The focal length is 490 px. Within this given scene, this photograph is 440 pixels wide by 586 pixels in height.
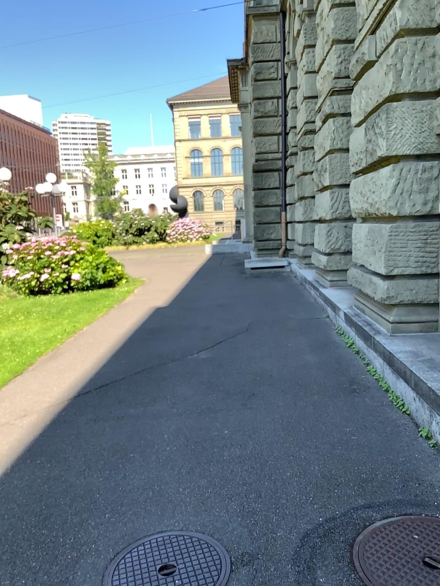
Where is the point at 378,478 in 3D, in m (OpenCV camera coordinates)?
(0.88, 1.07, 2.73)

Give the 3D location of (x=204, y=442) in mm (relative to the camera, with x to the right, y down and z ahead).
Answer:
(-102, 1052, 3326)

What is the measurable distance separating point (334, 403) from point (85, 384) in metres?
2.32

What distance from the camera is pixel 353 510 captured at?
244 centimetres

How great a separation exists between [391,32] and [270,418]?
3.53m

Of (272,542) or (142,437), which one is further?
(142,437)

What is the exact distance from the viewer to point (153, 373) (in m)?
4.83

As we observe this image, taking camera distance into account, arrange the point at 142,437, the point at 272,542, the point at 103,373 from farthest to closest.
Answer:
1. the point at 103,373
2. the point at 142,437
3. the point at 272,542

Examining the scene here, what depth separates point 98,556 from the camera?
7.42 ft

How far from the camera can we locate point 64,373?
494 centimetres

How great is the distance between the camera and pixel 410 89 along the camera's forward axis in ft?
13.7

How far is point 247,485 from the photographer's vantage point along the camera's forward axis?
275 cm

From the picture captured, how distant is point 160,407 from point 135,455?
80 centimetres

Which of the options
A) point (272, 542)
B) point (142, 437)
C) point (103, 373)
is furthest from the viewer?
point (103, 373)

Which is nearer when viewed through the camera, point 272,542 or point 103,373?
point 272,542

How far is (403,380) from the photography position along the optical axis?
3711 millimetres

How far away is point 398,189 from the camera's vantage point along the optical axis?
4320 millimetres

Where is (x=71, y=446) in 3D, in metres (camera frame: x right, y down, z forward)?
(-1.01, 1.09, 3.35)

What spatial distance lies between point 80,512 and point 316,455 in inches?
55.5

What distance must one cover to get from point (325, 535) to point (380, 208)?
3.17m

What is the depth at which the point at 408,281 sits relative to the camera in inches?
170

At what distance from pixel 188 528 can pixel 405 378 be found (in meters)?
2.06
